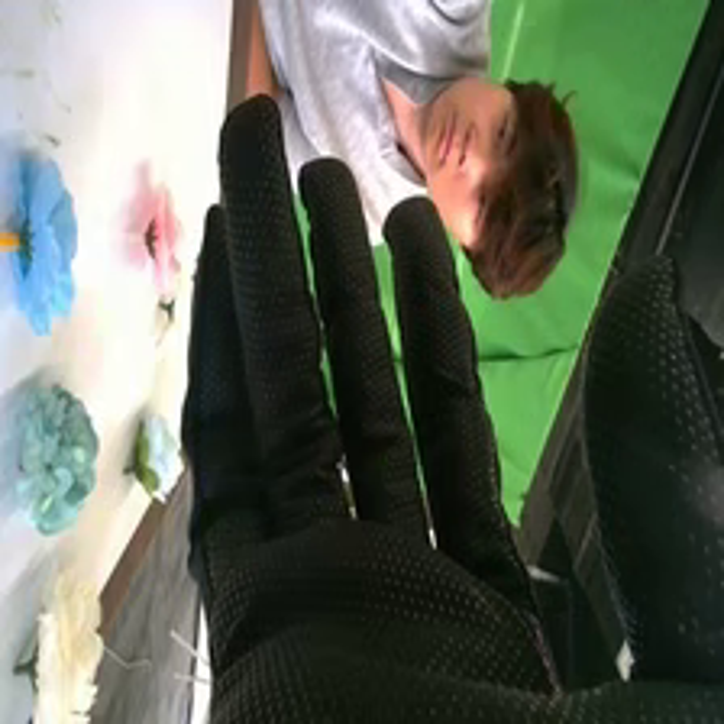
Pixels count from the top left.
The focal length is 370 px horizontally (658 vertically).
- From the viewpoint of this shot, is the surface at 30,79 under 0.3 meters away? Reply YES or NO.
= YES
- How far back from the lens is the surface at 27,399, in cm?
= 19.9
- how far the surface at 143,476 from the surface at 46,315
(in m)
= 0.144
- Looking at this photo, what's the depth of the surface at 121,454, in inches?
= 11.6
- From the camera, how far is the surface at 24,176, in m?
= 0.176
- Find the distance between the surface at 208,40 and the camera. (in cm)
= 32.8
